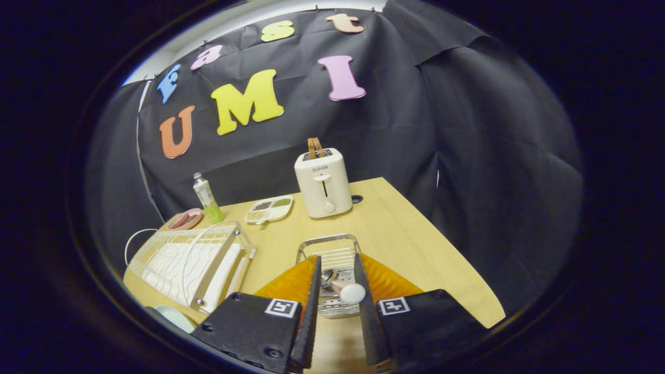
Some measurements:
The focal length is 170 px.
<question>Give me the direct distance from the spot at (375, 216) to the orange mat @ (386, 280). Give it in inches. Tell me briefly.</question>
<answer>The spot at (375, 216) and the orange mat @ (386, 280) are 11.4 in apart.</answer>
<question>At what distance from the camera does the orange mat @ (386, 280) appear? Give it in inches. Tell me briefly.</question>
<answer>The orange mat @ (386, 280) lies at roughly 3.7 in from the camera.</answer>
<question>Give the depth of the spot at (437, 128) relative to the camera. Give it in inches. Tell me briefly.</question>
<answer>In camera coordinates, the spot at (437, 128) has a depth of 25.0 in.</answer>
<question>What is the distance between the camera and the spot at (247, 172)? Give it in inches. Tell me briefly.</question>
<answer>Along the camera's viewing axis, the spot at (247, 172) is 26.8 in out.</answer>
